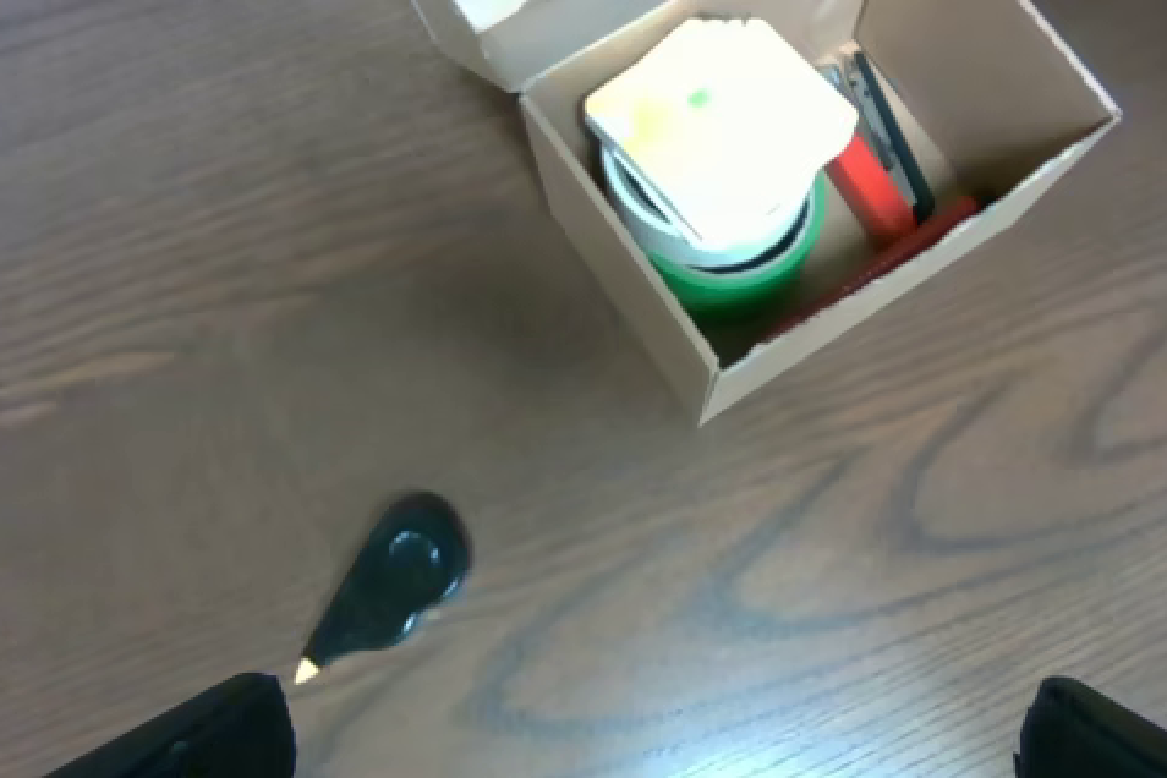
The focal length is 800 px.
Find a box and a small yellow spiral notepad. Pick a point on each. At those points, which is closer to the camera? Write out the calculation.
Box: at (1004, 111), depth ≈ 34.0 cm
Small yellow spiral notepad: at (722, 118), depth ≈ 30.5 cm
Depths: 30.5 < 34.0
Closer: small yellow spiral notepad
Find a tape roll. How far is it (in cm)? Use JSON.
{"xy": [656, 236], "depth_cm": 31.3}
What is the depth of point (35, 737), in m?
0.35
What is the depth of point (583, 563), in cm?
36.7
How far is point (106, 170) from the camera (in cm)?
40.8
